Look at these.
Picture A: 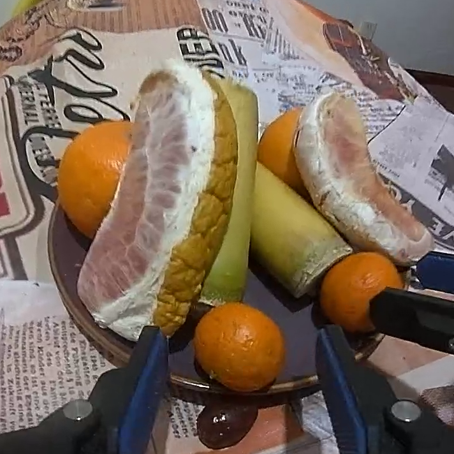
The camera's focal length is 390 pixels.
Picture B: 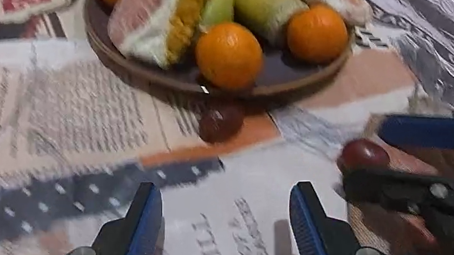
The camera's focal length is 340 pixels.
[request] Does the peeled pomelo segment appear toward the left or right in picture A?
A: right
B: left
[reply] A
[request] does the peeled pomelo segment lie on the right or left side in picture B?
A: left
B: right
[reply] A
